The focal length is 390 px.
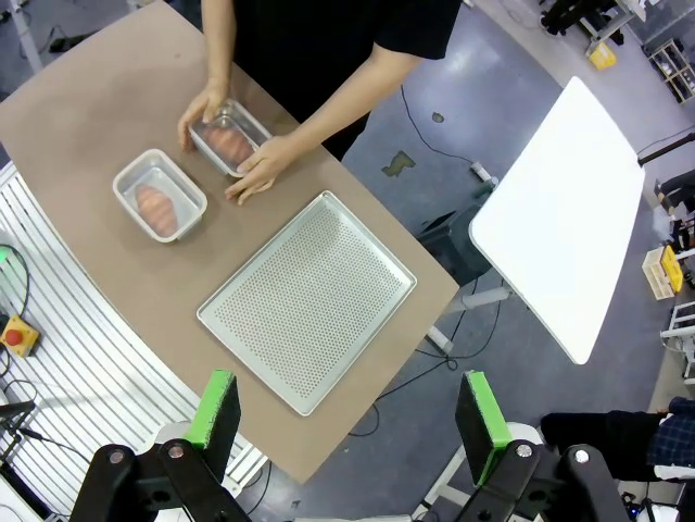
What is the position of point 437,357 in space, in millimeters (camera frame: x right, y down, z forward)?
(431, 429, 1860)

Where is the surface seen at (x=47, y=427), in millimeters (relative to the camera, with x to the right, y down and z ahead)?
(-716, 376, 681)

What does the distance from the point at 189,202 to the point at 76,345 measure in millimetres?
436

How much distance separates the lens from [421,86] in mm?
2265

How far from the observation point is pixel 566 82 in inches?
116.38

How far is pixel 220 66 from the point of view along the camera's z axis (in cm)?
74.9

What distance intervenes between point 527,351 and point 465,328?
18.22 inches

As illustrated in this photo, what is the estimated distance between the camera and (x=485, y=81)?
250.5 centimetres

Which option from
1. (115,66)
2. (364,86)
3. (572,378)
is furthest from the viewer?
(572,378)

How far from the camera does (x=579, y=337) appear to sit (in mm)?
1084

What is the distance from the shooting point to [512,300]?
209.1cm

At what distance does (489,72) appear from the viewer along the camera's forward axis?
8.374 feet

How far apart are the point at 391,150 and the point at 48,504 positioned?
2117 mm

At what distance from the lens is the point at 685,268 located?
2939mm

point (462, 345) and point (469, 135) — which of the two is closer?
point (462, 345)

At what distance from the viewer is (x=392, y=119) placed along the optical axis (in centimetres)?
212.0

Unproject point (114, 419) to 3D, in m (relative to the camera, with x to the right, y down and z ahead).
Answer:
(-0.539, 0.345, 0.749)

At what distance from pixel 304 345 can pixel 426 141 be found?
1707mm

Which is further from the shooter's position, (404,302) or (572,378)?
(572,378)

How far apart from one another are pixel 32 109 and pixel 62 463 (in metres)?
0.87

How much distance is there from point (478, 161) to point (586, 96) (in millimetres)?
876

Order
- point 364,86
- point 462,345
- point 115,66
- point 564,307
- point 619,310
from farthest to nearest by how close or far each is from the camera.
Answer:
point 619,310, point 462,345, point 564,307, point 115,66, point 364,86

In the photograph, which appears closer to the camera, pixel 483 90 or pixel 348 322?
pixel 348 322
